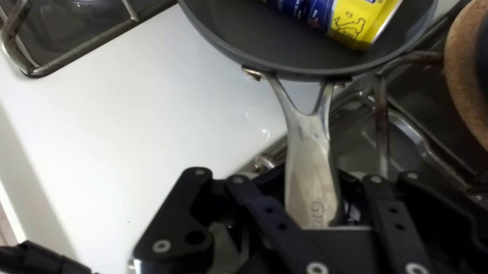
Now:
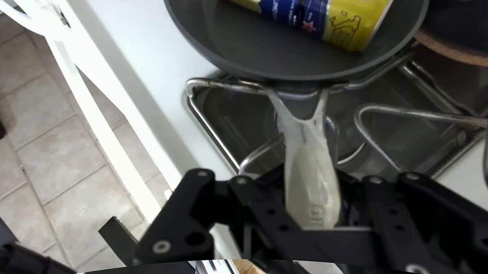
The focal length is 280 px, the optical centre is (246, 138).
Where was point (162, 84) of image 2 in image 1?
[100, 240]
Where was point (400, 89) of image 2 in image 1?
hidden
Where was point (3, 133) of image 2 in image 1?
out of view
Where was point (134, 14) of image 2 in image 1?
[64, 115]
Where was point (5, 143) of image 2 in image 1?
out of view
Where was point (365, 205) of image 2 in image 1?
on the gripper
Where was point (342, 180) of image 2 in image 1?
on the gripper
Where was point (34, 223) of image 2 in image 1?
out of view
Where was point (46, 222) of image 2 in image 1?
out of view
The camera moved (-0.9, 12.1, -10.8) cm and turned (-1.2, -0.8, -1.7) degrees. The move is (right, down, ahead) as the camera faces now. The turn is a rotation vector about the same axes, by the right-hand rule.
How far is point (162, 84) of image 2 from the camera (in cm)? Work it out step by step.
In image 1: (100, 240)
Lens distortion: small
Without the rotation = (100, 240) rotated by (1.2, 0.8, 1.7) degrees = (103, 228)
Disparity in y = 228 - 84 = 144 px
Pixels from centre = 228 - 138 = 90 px
Depth = (focal length * move down - pixels from centre * move ahead) / disparity = (280 * 12.1 - 90 * (-10.8)) / 144 = (3388 - (-972)) / 144 = 4360 / 144 = 30.3 cm
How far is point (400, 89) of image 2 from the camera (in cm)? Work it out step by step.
In image 1: hidden, so can't triangulate
Estimated depth ~ 30.1 cm
